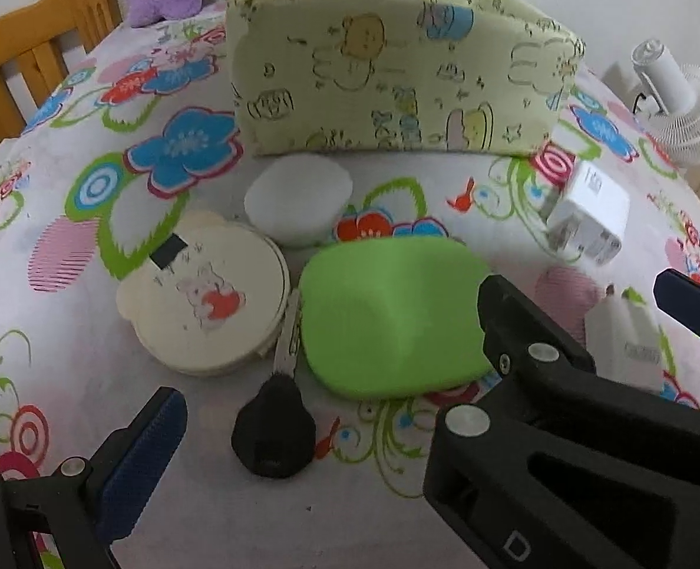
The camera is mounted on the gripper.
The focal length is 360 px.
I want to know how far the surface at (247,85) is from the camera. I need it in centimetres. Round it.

16 cm or so.

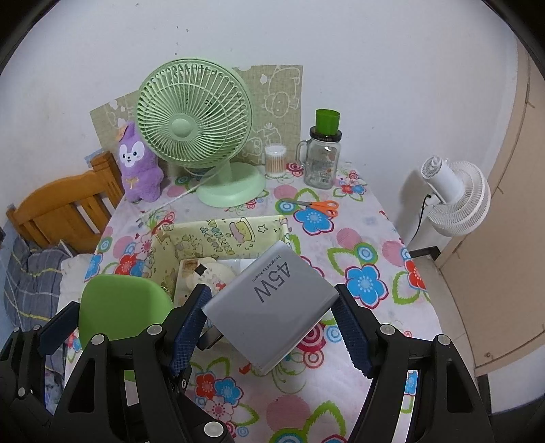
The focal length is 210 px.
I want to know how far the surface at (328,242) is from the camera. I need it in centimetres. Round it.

39 cm or so.

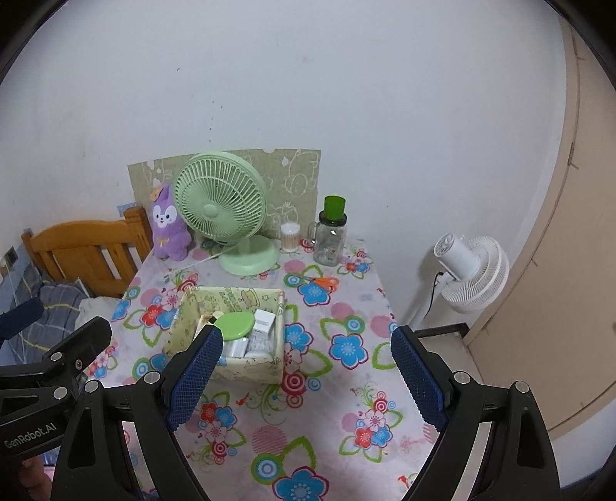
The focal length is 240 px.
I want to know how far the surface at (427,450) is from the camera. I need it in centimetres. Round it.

28 cm or so.

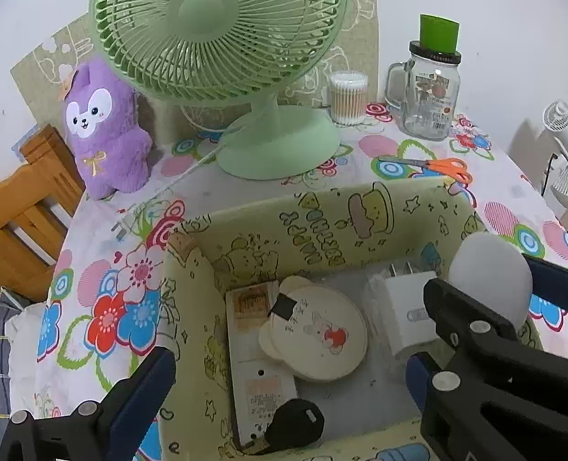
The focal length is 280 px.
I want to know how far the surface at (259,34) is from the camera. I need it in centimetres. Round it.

18 cm or so.

